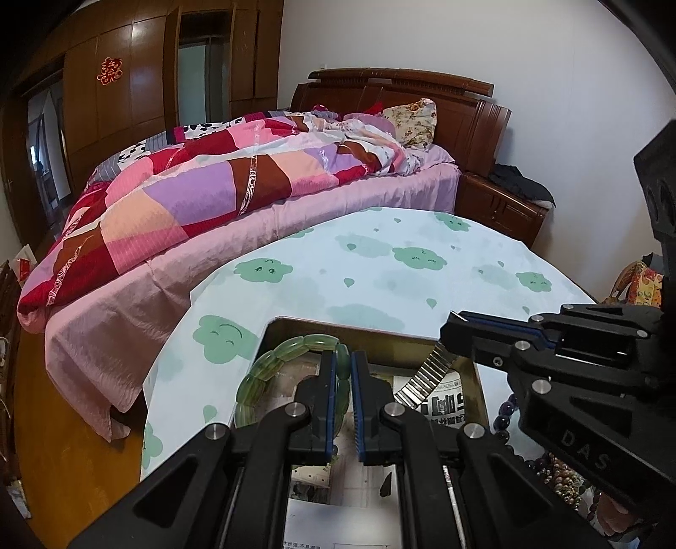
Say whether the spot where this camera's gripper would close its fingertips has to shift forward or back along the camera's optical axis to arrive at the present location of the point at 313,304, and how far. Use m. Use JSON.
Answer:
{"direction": "forward", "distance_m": 0.119}

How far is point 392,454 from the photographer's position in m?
0.07

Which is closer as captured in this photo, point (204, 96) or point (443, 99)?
point (443, 99)

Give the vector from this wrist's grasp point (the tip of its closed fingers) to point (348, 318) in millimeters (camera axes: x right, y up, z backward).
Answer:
(8, 9, -111)

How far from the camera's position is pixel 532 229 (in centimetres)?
104.6

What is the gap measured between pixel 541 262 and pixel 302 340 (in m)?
0.42

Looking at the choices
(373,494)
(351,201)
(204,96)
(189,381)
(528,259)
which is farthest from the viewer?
(204,96)

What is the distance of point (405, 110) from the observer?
1.30m

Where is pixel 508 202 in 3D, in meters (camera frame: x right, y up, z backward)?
(0.882, 0.469, -1.104)

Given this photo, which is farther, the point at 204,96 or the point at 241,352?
the point at 204,96

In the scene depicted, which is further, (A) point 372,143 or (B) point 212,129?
(B) point 212,129

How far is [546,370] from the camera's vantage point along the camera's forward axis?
0.07 meters

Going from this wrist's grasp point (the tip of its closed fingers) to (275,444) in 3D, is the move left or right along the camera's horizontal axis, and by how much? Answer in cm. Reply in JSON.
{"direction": "left", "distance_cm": 1.8}

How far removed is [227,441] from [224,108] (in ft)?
11.02

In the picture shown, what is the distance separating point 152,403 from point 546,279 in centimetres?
49.5

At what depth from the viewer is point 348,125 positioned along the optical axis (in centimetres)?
113.7

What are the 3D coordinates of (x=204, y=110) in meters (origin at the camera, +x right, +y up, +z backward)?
(-1.891, 2.504, -2.580)

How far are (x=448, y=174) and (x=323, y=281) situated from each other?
1260mm

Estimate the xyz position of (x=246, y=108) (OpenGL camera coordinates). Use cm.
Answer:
(-111.6, 215.9, -237.2)

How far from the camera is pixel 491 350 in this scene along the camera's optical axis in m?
0.10

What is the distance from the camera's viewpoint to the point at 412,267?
302 millimetres

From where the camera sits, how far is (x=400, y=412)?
7.6 centimetres

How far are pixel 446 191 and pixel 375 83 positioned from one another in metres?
1.15

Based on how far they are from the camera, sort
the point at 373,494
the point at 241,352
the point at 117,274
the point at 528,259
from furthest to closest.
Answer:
the point at 117,274, the point at 528,259, the point at 241,352, the point at 373,494

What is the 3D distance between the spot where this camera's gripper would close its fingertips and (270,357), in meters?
0.04

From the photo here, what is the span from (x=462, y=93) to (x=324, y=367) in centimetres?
182.4

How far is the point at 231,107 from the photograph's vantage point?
2.21 m
